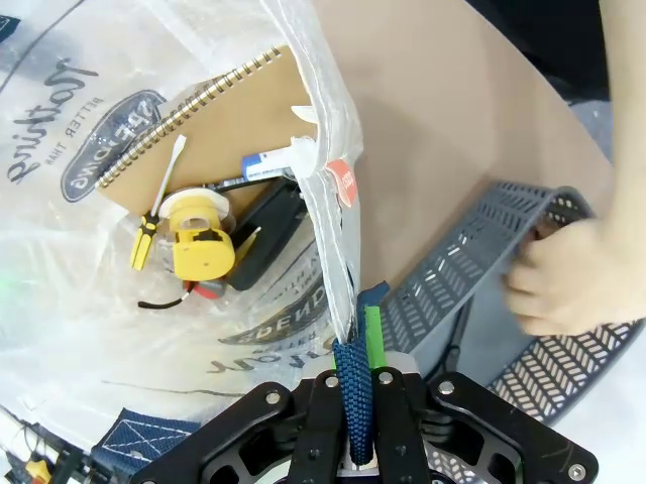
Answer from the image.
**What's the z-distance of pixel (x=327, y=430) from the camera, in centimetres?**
8.5 centimetres

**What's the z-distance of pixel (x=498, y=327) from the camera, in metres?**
0.422 metres

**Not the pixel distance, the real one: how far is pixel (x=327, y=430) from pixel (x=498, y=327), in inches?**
16.0 inches

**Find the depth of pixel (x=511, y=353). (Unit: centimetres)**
43.7 centimetres

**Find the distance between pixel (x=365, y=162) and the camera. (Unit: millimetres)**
360 millimetres

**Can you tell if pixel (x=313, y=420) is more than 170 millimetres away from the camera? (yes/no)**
No

